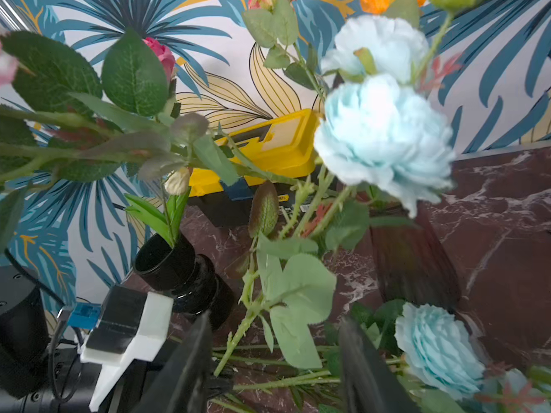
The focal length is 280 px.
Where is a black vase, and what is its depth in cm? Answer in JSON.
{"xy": [178, 272], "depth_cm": 46.5}
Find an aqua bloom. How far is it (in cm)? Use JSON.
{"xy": [441, 358], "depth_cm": 22.7}
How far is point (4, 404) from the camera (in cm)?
20.7
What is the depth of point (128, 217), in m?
0.915
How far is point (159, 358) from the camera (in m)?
0.238
